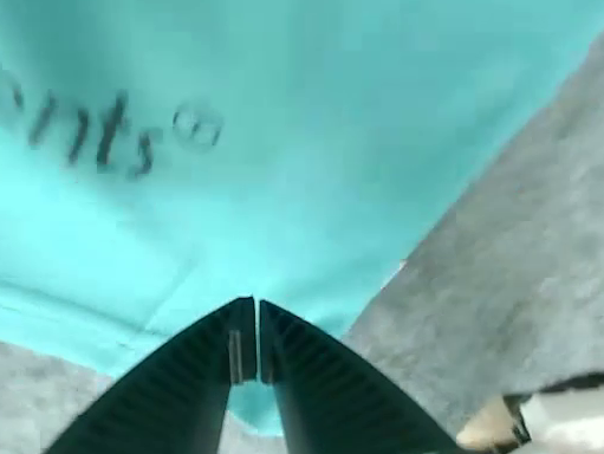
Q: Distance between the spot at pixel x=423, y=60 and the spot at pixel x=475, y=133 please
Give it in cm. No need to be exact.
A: Between the spot at pixel x=423, y=60 and the spot at pixel x=475, y=133, the distance is 3 centimetres.
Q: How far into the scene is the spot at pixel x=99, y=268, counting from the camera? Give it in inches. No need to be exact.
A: The camera is separated from the spot at pixel x=99, y=268 by 6 inches.
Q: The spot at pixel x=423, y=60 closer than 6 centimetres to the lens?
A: No
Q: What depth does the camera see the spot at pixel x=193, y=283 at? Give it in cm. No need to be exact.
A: The spot at pixel x=193, y=283 appears at a camera distance of 16 centimetres.
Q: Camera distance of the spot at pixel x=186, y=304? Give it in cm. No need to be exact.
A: The estimated depth of the spot at pixel x=186, y=304 from the camera is 17 centimetres.
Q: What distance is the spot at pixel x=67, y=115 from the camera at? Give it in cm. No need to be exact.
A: The spot at pixel x=67, y=115 lies at roughly 12 centimetres from the camera.
